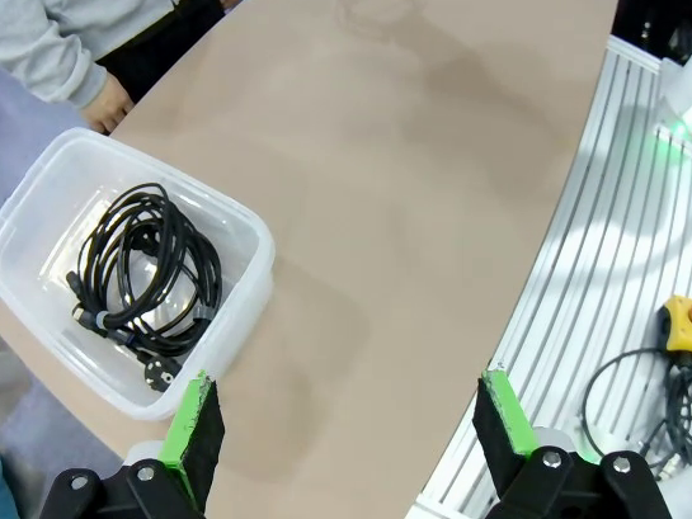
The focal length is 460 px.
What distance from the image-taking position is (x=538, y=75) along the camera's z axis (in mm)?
598

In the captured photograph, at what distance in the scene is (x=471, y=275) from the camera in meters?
0.486

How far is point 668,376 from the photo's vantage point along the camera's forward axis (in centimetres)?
55.1

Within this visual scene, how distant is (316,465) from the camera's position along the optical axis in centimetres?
42.0

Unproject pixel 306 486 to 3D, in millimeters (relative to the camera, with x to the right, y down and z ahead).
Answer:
(-39, 221, 412)

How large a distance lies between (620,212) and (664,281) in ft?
0.444

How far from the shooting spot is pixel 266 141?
0.577m

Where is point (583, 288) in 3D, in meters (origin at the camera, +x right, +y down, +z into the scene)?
(0.351, 0.042, 0.620)

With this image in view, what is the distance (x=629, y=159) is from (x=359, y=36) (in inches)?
20.20

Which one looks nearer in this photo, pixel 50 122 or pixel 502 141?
pixel 502 141

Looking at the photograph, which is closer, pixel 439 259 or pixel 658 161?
pixel 439 259

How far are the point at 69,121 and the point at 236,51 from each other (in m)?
1.665

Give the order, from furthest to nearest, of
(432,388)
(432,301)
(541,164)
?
(541,164)
(432,301)
(432,388)

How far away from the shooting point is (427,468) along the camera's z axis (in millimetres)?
411

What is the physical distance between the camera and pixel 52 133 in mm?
1813

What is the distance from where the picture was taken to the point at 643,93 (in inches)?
30.08

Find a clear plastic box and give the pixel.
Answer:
[239,286]

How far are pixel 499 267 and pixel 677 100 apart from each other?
24.58 inches
